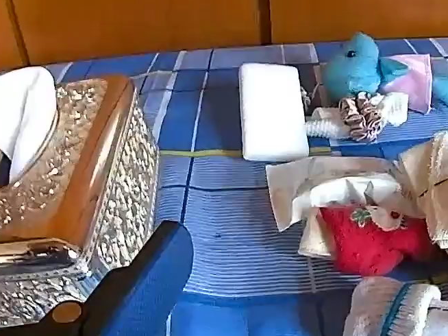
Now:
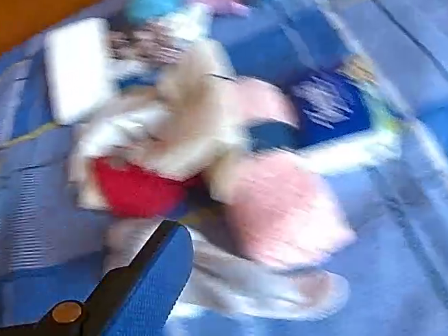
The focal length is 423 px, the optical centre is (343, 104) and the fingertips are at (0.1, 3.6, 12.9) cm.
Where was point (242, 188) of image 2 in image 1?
out of view
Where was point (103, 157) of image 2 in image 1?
[333, 210]
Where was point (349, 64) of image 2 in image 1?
out of view
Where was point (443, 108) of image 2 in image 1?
out of view
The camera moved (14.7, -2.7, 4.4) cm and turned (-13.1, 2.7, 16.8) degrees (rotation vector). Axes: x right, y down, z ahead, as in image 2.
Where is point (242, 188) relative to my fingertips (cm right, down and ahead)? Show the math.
Match in image 1: out of view, so can't triangulate
Estimated depth ≈ 20.9 cm
Right of the camera ≈ -5.1 cm
Down from the camera ≈ 4.3 cm
From the fingertips = (right, down, depth) − fingertips = (-5.1, 4.3, 20.9) − (0.1, 3.6, 12.9) = (-5.2, 0.7, 8.0) cm
Between the fingers? no
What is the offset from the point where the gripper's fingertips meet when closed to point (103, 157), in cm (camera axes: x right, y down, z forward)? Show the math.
Match in image 1: (333, 210)
Lens distortion: too large to triangulate
Estimated depth ≈ 23.4 cm
Right of the camera ≈ -15.1 cm
Down from the camera ≈ 3.3 cm
From the fingertips = (right, down, depth) − fingertips = (-15.1, 3.3, 23.4) − (0.1, 3.6, 12.9) = (-15.2, -0.3, 10.5) cm
Between the fingers? no
